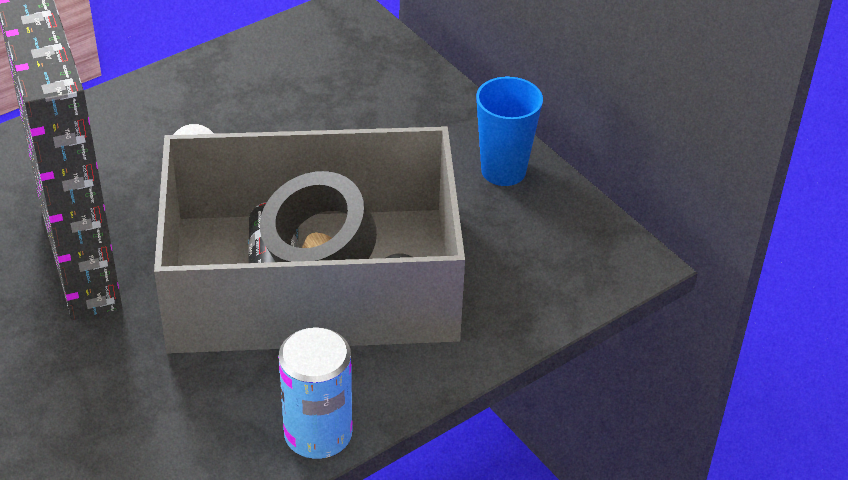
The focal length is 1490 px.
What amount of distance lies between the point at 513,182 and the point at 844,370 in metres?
0.989

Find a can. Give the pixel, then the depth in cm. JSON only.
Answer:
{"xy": [316, 392], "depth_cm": 134.7}

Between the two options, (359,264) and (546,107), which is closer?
(359,264)

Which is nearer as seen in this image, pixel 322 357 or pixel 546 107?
pixel 322 357

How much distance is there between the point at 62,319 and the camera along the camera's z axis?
1.542 meters

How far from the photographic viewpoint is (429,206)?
5.454ft

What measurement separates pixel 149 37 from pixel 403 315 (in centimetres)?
170.2

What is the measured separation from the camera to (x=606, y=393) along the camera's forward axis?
2047 mm

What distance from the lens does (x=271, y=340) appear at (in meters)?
1.510

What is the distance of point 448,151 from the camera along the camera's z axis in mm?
1561

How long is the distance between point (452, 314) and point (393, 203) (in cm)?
20.1

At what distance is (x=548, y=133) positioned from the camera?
6.219ft

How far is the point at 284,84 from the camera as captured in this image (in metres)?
1.824

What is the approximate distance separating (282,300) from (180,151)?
22.2cm

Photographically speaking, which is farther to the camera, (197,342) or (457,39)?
(457,39)

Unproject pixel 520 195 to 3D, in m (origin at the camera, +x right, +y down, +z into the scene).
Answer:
(0.110, -0.051, 1.692)

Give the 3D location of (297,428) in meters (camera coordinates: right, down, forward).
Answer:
(-0.118, 0.176, 1.392)

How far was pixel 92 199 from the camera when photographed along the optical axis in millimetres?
1439
